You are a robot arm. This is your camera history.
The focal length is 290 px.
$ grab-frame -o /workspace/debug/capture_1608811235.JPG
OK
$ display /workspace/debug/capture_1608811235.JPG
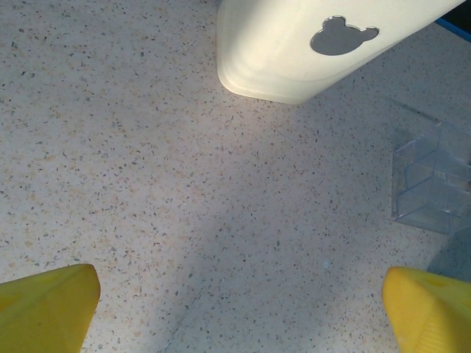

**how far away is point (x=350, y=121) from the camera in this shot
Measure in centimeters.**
36.6 cm

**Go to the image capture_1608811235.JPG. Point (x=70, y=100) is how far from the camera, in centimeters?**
24.8 cm

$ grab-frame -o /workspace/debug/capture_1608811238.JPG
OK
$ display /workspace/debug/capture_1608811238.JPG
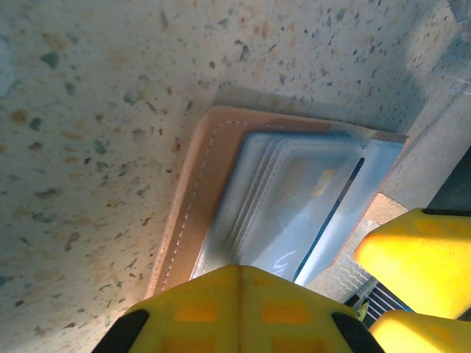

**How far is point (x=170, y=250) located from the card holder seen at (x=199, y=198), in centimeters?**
1.7 cm

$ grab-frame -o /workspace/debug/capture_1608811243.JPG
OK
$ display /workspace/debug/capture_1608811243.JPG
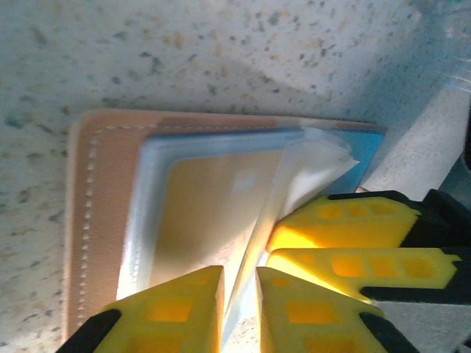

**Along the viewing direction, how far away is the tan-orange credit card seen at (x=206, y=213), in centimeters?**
9.1 cm

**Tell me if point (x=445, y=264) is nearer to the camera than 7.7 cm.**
No

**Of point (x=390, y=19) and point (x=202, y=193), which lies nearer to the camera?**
Point (x=202, y=193)

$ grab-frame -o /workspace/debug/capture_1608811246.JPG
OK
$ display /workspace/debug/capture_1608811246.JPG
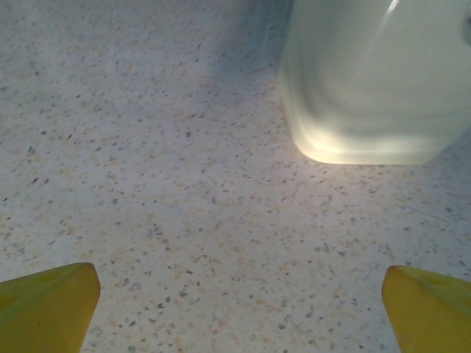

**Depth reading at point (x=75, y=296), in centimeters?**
8.3 cm

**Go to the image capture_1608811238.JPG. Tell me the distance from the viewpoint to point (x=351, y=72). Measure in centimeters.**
10.2 cm

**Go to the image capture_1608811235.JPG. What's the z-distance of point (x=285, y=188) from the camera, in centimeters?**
31.2 cm

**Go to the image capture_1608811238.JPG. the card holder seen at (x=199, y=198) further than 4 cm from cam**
Yes

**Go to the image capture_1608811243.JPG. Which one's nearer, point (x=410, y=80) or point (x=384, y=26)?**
Point (x=384, y=26)

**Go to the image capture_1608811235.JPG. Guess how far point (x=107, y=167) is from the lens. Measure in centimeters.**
24.9 cm

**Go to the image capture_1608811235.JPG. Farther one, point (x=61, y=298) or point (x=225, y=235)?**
Point (x=225, y=235)

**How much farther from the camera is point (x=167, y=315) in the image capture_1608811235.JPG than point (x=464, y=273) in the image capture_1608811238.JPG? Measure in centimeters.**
12.7 cm

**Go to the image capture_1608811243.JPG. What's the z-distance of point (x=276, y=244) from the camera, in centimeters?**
13.1 cm

